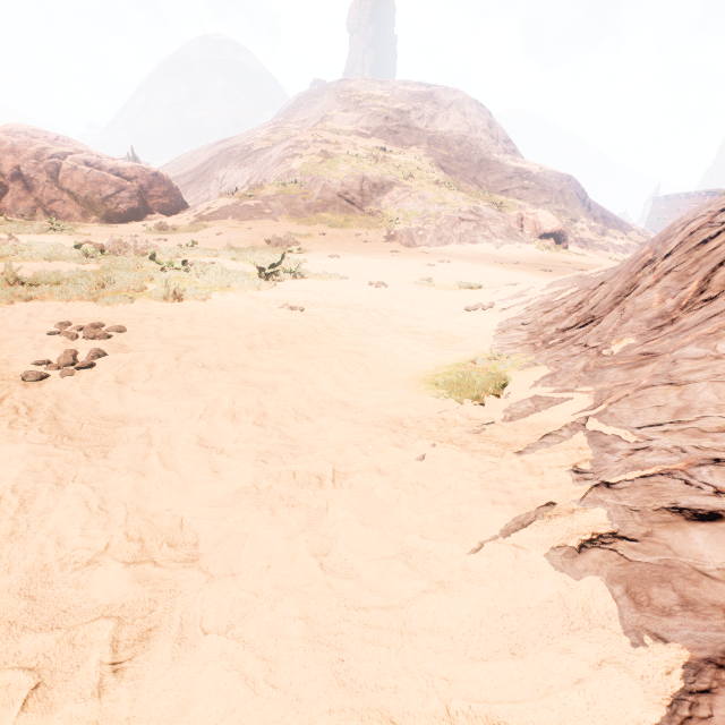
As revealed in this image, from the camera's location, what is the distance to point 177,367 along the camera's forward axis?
3.68m

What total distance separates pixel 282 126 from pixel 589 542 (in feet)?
227

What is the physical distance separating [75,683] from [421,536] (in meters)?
1.25

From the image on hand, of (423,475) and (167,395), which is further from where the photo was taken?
(167,395)

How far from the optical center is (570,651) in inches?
40.0

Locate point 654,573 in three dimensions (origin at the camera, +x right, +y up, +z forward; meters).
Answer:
(0.91, -0.66, 1.13)

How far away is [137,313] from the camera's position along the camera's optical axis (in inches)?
212

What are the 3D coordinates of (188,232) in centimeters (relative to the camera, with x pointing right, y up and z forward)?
(-890, 664, 1856)

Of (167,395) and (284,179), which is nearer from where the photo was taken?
(167,395)

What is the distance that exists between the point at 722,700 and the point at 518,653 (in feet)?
1.44

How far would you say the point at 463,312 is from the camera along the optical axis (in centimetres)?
639

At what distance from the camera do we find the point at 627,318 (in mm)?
3197

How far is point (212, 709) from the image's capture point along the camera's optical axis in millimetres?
1034

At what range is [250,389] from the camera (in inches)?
133

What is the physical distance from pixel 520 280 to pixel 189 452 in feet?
41.6

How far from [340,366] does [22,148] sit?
26.3 meters

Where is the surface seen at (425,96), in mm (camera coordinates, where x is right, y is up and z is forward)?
(10011, 42297, 57719)

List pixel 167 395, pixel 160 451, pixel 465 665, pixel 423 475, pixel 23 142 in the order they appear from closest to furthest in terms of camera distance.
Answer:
pixel 465 665 < pixel 423 475 < pixel 160 451 < pixel 167 395 < pixel 23 142

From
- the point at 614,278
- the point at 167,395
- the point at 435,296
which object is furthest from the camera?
the point at 435,296

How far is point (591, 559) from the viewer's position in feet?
4.09

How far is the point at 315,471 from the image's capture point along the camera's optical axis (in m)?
2.15

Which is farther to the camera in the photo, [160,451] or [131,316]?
[131,316]

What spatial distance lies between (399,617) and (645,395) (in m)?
1.85
